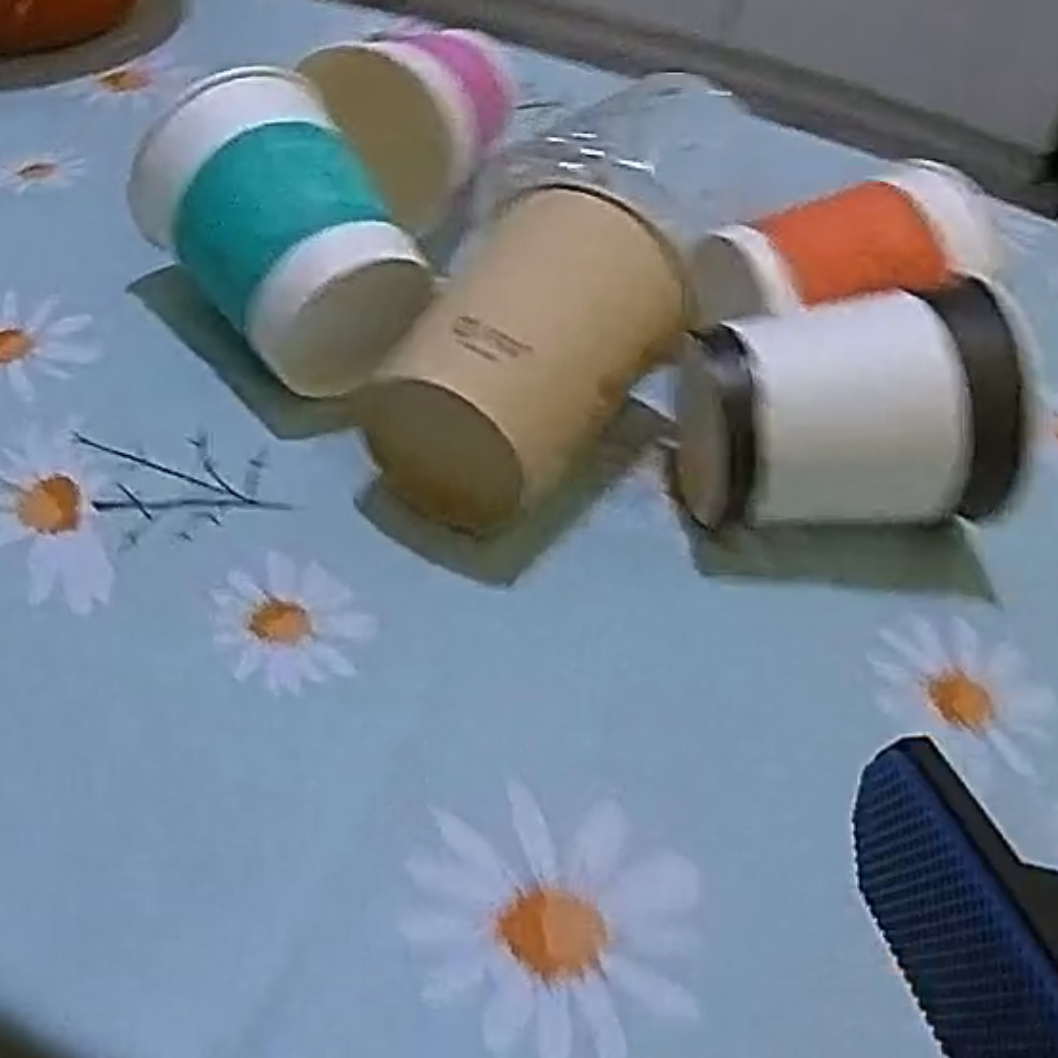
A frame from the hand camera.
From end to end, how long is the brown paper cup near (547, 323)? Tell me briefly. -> Maybe 10.4 centimetres.
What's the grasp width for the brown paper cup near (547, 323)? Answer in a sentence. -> My estimate is 5.5 centimetres.
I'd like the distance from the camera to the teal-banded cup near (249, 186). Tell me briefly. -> Estimated at 34.0 centimetres.
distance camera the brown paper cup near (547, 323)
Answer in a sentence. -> The brown paper cup near (547, 323) sits about 30.1 centimetres away.
